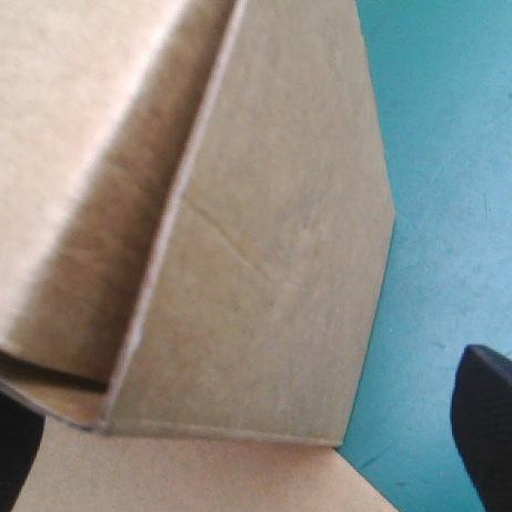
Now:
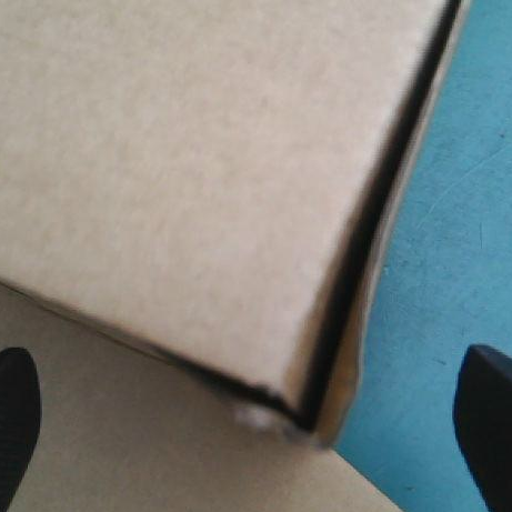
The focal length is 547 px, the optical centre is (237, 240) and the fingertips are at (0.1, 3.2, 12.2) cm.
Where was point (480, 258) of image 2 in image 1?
[484, 230]
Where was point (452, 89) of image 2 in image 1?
[454, 48]
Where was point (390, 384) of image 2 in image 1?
[384, 370]
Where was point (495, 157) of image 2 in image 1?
[503, 118]
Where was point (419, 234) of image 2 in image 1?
[418, 208]
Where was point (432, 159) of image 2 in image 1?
[434, 125]
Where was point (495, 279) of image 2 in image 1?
[501, 252]
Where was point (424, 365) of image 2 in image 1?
[422, 350]
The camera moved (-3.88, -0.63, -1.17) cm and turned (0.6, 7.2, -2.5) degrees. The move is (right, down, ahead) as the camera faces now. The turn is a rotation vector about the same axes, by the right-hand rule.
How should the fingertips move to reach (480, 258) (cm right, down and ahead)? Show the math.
Same point in image 1: (484, 230)
Lens distortion: small
Without the rotation = (484, 230) rotated by (-0.6, -7.2, 2.5) degrees = (405, 245)
Parallax in x = 405 - 480 = -75 px
Pixels from centre = 405 - 237 = 168 px
Depth = (focal length * move right - pixels from centre * move ahead) / parallax = (547 * (-3.88) - 168 * (-1.17)) / (-75) = (-2122.36 - (-196.56)) / (-75) = -1925.8 / (-75) = 25.7 cm
Right of the camera: about 11.2 cm
Down from the camera: about 0.8 cm
Offset = (right, down, depth) - fingertips = (11.2, 0.8, 25.7) - (0.1, 3.2, 12.2) = (11.1, -2.4, 13.5) cm
Between the fingers? no
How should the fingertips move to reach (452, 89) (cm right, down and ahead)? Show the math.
Same point in image 1: (454, 48)
Lens distortion: small
Without the rotation = (454, 48) rotated by (-0.6, -7.2, 2.5) degrees = (385, 70)
Parallax in x = 385 - 452 = -67 px
Pixels from centre = 385 - 237 = 148 px
Depth = (focal length * move right - pixels from centre * move ahead) / parallax = (547 * (-3.88) - 148 * (-1.17)) / (-67) = (-2122.36 - (-173.16)) / (-67) = -1949.2 / (-67) = 29.1 cm
Right of the camera = (x - centre x) * depth / focal length = (452 - 237) * 29.1 / 547 = 11.4 cm
Down from the camera = (y - centre y) * depth / focal length = (89 - 240) * 29.1 / 547 = -8.0 cm
Offset = (right, down, depth) - fingertips = (11.4, -8.0, 29.1) - (0.1, 3.2, 12.2) = (11.3, -11.2, 16.9) cm
Between the fingers? no
